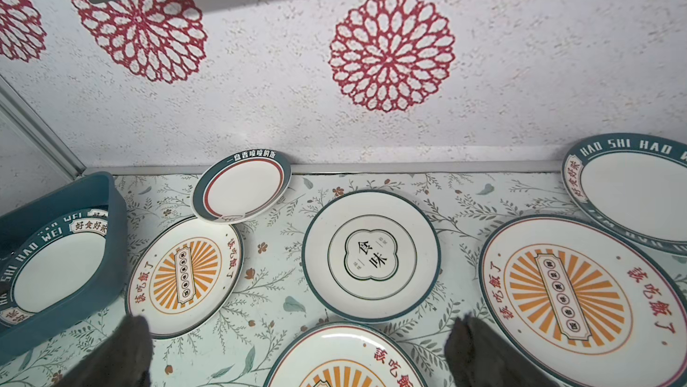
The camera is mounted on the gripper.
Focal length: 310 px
Would a gripper starting at the left edge of the image have more or less risk of hitting the ringed plate at x=186, y=270 than one at the right edge?

more

To move the ringed plate at x=186, y=270 toward the middle of the image, do I slide it right or left?

right

